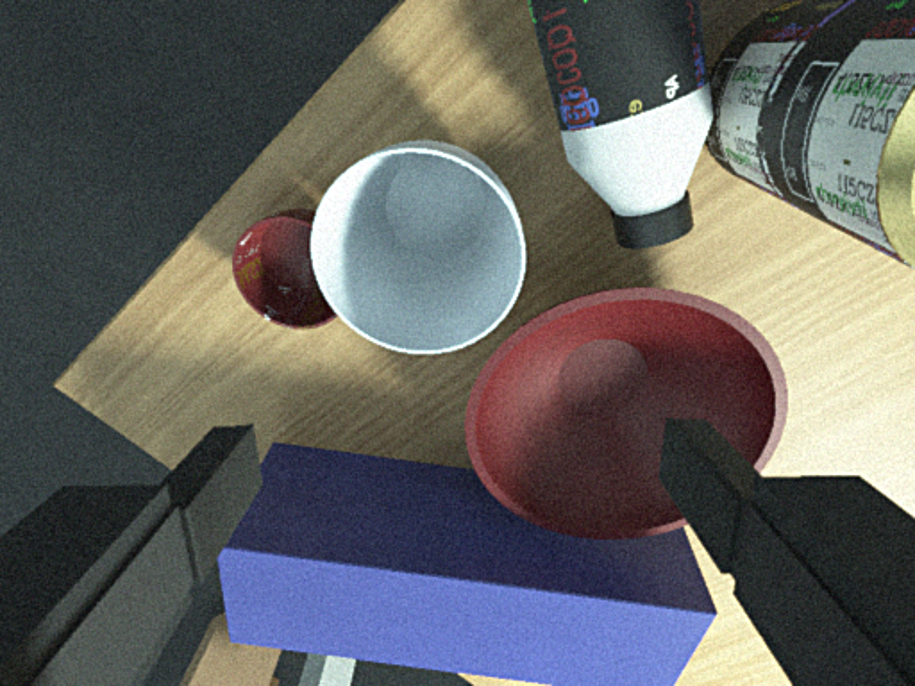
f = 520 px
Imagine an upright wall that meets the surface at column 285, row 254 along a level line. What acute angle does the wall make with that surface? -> 90°
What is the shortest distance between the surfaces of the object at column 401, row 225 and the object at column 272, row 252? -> 0.9 cm
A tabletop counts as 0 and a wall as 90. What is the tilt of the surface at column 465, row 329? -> 88°
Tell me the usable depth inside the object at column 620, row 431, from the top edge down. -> 4.6 cm
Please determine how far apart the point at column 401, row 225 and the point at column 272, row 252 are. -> 6.5 cm
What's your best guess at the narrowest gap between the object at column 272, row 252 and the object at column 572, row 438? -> 6.9 cm
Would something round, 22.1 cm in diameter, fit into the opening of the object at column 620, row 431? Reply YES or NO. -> NO
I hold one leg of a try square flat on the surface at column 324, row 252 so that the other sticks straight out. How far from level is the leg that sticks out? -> 2°
